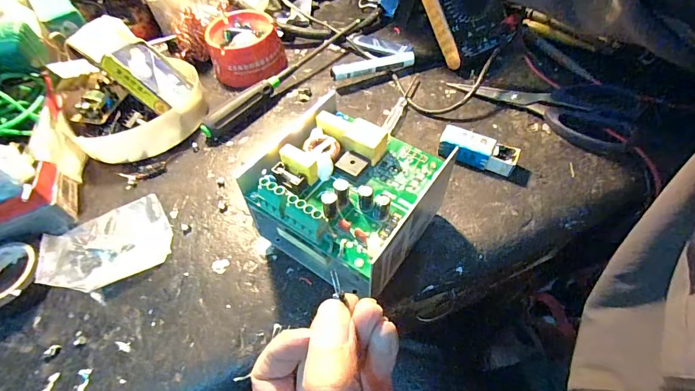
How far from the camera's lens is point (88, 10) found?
428 mm

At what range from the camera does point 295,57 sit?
46.1cm

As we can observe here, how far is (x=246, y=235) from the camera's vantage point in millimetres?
311

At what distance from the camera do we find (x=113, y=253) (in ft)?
0.965

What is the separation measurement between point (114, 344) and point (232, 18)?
36.6 centimetres

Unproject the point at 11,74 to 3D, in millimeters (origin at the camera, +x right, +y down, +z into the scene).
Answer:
(-304, -110, 332)

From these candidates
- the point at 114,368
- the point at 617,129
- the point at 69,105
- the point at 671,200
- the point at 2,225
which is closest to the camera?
the point at 671,200

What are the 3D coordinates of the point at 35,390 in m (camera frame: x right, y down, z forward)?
(-0.215, 0.134, 0.253)

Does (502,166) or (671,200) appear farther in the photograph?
(502,166)

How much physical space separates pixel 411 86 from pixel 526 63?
0.412 feet

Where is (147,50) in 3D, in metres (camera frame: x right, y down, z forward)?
(-0.202, -0.147, 0.370)

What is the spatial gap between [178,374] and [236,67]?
0.310 metres

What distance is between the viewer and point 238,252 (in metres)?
0.301

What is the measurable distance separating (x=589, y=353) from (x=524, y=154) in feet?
0.596

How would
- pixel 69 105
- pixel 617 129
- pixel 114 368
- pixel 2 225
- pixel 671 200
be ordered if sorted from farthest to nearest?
pixel 69 105 → pixel 617 129 → pixel 2 225 → pixel 114 368 → pixel 671 200

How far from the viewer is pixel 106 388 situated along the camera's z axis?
251 millimetres

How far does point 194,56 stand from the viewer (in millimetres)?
449

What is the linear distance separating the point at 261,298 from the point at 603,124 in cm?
34.7

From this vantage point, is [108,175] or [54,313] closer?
[54,313]

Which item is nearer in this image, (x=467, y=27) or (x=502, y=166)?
(x=502, y=166)

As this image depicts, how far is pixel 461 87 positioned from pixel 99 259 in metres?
0.379

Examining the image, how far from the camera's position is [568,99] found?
1.201ft

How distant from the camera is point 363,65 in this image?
0.407 m
